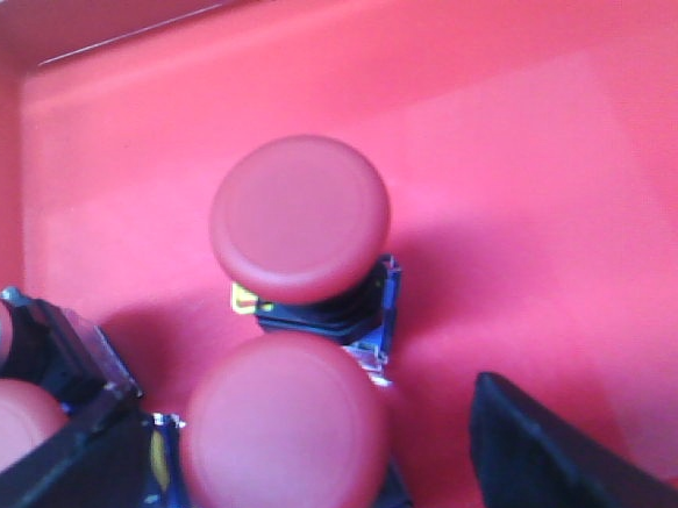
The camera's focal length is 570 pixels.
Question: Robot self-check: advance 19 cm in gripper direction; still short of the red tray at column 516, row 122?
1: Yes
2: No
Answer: 2: No

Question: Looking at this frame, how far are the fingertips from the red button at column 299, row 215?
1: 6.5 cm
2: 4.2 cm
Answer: 2: 4.2 cm

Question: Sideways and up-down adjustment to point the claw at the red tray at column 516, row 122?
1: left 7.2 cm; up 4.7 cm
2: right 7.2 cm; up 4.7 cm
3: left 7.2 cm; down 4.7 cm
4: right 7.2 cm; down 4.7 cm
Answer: 2: right 7.2 cm; up 4.7 cm

